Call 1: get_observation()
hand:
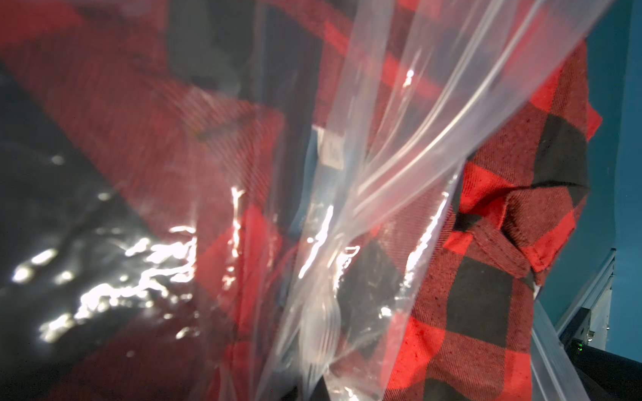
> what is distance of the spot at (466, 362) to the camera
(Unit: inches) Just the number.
5.8
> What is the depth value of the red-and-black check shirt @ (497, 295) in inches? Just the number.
6.1
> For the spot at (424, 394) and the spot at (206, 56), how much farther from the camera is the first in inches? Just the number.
3.3
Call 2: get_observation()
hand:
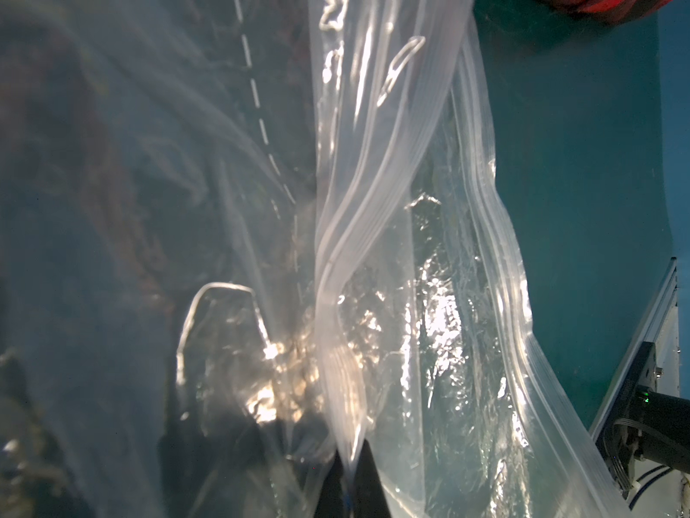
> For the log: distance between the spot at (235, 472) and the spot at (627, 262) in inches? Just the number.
14.9
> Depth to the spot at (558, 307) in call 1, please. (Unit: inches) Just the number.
12.5
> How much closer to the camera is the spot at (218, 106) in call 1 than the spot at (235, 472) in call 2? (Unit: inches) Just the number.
0.8
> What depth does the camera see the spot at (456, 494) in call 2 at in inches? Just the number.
5.3
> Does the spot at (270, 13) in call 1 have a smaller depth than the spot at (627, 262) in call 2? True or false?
true
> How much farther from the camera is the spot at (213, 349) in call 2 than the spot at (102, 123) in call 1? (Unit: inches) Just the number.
1.0
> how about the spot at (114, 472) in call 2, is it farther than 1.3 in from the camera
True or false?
true
